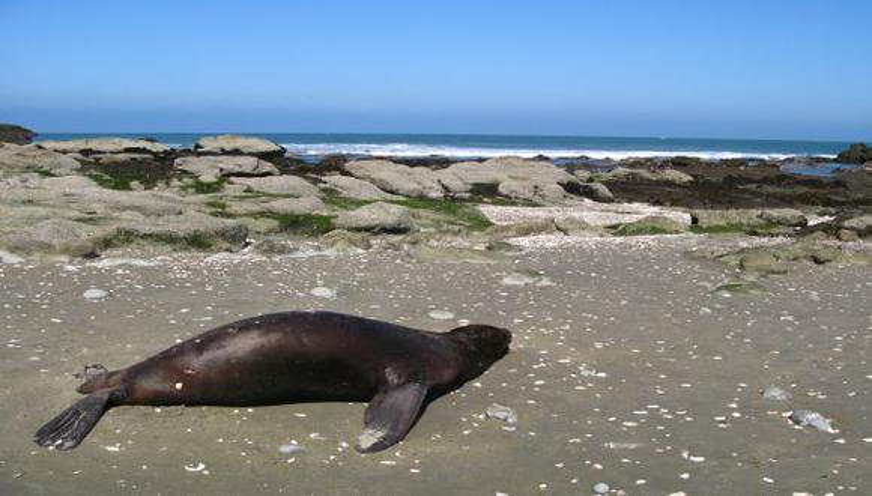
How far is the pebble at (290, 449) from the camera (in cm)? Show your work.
Endpoints: (277, 451), (302, 447)
True size ≈ 19.8 cm
Size in the image = √((302 − 277)² + (451 − 447)²) = 25 px
Focal length ≈ 870 px
Depth = focal length × true size ÷ size in the image = 870 × 19.8 ÷ 25 = 689.0 cm
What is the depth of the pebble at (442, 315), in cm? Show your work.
Endpoints: (428, 314), (454, 315)
True size ≈ 36.5 cm
Size in the image = √((454 − 428)² + (315 − 314)²) = 26 px
Depth = focal length × true size ÷ size in the image = 870 × 36.5 ÷ 26 = 1221.3 cm
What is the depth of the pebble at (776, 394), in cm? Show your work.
Endpoints: (762, 392), (791, 396)
True size ≈ 28.9 cm
Size in the image = √((791 − 762)² + (396 − 392)²) = 29 px
Depth = focal length × true size ÷ size in the image = 870 × 28.9 ÷ 29 = 867.0 cm
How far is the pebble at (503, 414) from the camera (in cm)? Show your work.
Endpoints: (485, 409), (517, 422)
True size ≈ 30.7 cm
Size in the image = √((517 − 485)² + (422 − 409)²) = 35 px
Depth = focal length × true size ÷ size in the image = 870 × 30.7 ÷ 35 = 763.1 cm
